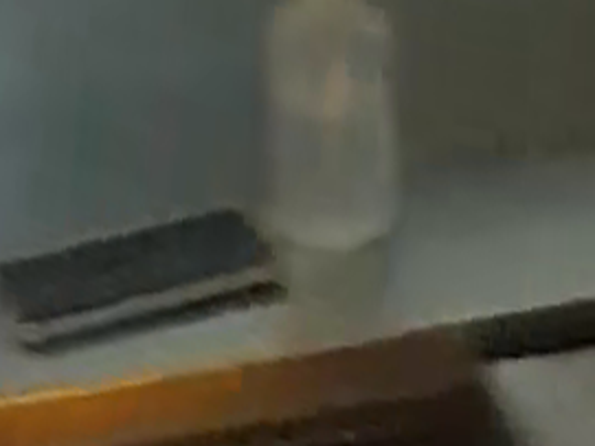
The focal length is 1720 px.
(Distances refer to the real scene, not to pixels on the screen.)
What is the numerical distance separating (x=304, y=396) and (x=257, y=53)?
223mm

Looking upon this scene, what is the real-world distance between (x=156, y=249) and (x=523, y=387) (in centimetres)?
25.4

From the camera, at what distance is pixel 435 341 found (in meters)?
0.962

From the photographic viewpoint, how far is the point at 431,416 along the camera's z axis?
97.5 cm

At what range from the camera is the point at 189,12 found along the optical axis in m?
1.116

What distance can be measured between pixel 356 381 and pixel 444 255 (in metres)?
0.343

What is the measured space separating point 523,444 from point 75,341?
0.259 m

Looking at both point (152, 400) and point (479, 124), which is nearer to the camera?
point (152, 400)

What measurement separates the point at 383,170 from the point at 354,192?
0.84 inches

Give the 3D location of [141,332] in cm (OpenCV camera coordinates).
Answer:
(-8.7, 6.2, 96.6)

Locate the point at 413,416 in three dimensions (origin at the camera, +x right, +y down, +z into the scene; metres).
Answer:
(0.066, 0.109, 0.980)

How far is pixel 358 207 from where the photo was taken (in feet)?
3.410

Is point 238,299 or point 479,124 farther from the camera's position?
point 479,124

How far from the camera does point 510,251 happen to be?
1318mm

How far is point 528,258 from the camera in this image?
1.343 metres

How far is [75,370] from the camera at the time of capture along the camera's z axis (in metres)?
0.966

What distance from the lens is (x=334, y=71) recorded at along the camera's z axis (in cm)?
99.3

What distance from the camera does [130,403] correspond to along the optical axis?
969 mm

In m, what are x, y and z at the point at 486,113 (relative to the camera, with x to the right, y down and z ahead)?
(0.128, -0.075, 1.176)

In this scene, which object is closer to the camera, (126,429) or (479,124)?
(126,429)

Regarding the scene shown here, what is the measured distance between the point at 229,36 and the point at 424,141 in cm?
21.0
